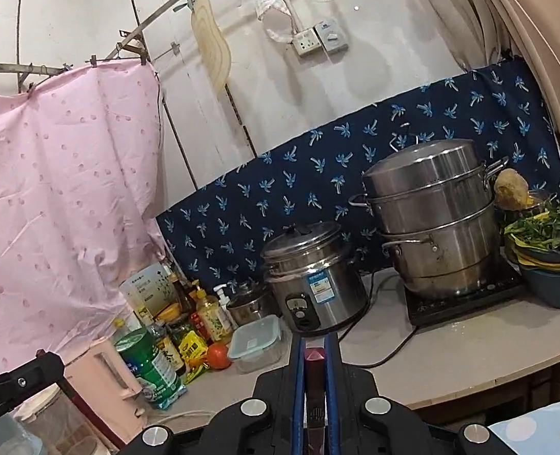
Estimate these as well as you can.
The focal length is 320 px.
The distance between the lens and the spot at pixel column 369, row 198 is 69cm.
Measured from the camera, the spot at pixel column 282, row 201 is 105cm away.
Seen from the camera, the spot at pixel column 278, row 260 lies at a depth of 81cm.
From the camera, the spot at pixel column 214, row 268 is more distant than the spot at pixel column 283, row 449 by 117cm.
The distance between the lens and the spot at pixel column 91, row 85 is 94cm.
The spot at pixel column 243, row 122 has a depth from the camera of 115cm.
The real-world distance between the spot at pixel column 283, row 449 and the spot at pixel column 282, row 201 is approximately 100cm.
